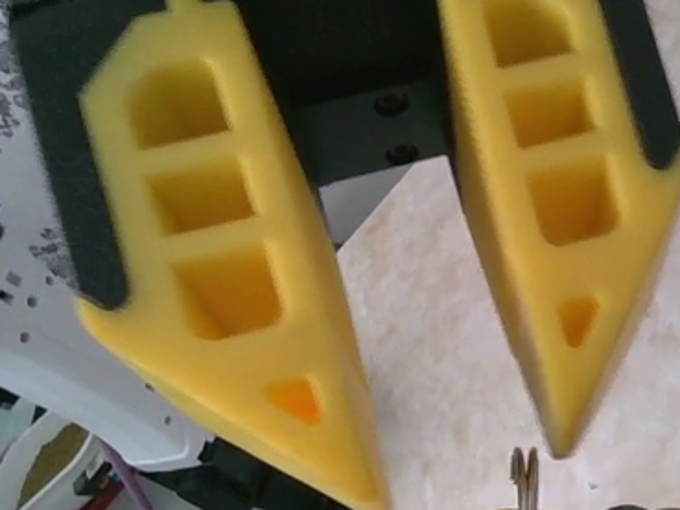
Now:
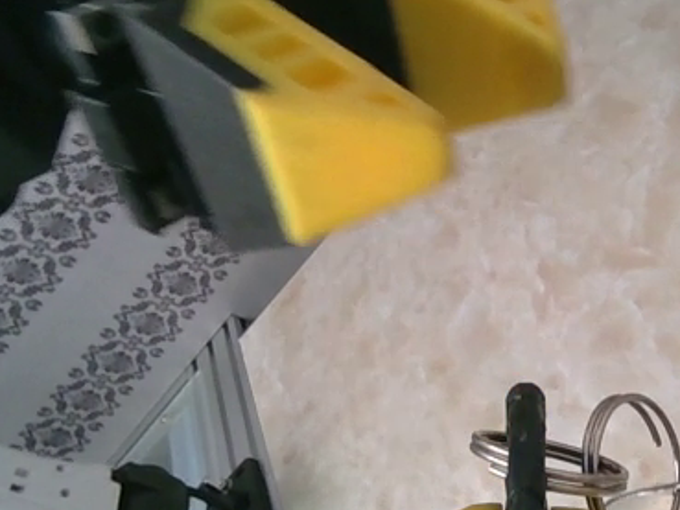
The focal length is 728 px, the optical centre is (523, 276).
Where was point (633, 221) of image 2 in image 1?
out of view
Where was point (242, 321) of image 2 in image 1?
[334, 244]
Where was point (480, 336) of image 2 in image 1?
hidden
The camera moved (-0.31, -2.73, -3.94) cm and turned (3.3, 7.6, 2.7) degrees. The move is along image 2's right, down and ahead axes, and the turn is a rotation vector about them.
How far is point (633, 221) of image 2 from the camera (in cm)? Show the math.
Same point in image 1: out of view, so can't triangulate
Depth ≈ 51.2 cm
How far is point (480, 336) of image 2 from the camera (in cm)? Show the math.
Same point in image 1: hidden, so can't triangulate
Depth ≈ 55.8 cm
